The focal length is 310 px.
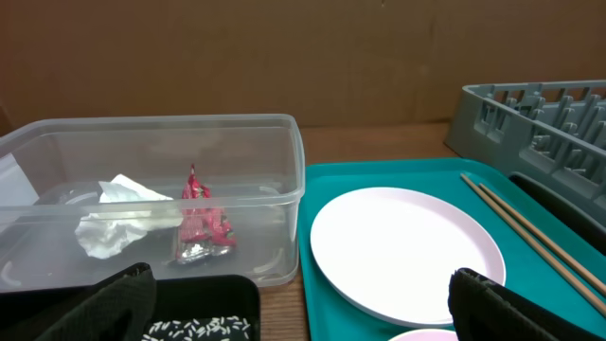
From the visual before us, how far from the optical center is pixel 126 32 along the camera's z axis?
0.51 meters

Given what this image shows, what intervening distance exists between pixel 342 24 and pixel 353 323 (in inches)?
18.57

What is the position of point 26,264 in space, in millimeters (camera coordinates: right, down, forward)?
(-271, 91, 298)

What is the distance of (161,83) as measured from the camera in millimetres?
553

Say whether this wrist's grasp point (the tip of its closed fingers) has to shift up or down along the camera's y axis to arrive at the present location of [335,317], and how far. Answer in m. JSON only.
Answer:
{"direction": "down", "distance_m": 0.092}

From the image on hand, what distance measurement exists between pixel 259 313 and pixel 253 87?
43.7 cm

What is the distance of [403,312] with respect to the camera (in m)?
0.26

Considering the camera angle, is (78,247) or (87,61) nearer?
(78,247)

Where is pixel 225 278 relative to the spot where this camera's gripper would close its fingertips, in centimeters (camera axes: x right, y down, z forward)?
(-6.0, 5.1, 14.7)

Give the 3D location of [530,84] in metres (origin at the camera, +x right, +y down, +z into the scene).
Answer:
(0.407, -0.155, 0.546)

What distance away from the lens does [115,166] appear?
0.40m

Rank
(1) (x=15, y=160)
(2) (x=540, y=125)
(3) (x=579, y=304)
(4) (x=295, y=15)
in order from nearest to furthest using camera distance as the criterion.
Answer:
(3) (x=579, y=304) → (1) (x=15, y=160) → (2) (x=540, y=125) → (4) (x=295, y=15)

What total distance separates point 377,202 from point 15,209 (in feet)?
1.12

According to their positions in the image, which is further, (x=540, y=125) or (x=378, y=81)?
(x=378, y=81)

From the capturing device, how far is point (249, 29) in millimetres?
521

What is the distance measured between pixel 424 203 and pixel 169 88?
1.553 ft

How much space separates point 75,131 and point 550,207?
0.58 m

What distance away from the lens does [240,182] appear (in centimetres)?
42.4

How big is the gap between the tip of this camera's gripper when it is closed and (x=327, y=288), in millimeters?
207

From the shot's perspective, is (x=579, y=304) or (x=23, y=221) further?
(x=579, y=304)

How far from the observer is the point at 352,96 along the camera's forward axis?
601 millimetres

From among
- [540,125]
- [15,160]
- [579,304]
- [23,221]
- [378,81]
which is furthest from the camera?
[378,81]

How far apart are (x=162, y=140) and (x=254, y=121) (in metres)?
0.12

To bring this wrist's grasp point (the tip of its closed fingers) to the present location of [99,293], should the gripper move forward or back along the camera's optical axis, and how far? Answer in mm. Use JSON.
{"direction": "back", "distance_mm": 24}

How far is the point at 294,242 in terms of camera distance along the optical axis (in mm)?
292

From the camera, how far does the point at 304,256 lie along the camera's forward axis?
1.008 ft

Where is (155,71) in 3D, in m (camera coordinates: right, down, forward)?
(-0.262, -0.177, 0.542)
